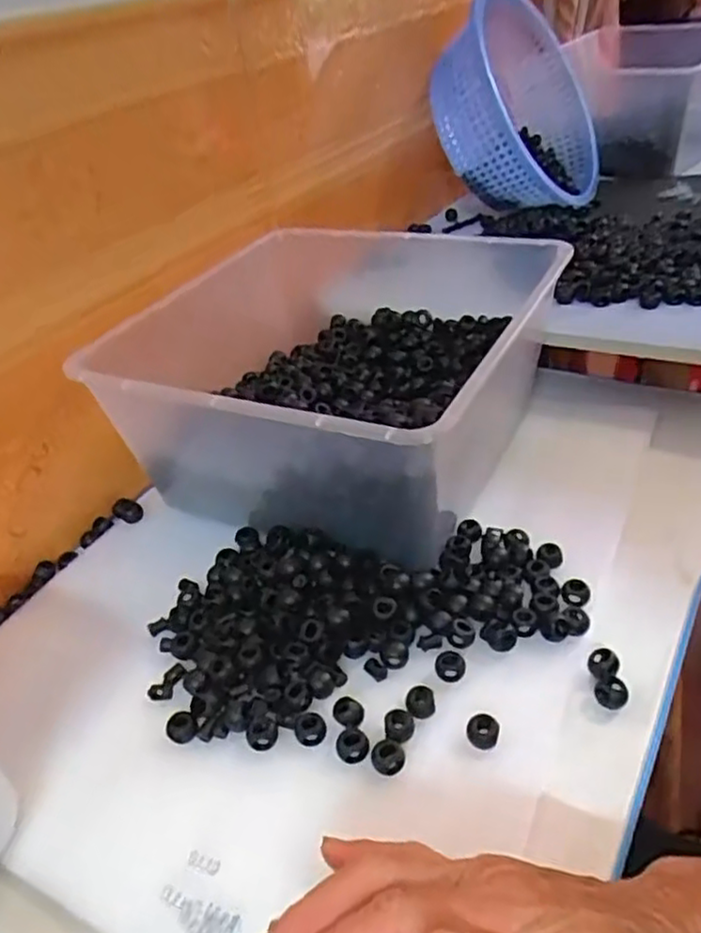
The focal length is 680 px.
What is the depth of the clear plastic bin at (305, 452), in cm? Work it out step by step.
Endpoints: (66, 366), (537, 366)
Actual size ≈ 39.3 cm
Size in pixels = 537 - 66 = 471 px
Distance from the camera = focal length × actual size / size in pixels = 680 × 39.3 / 471 = 56.7 cm
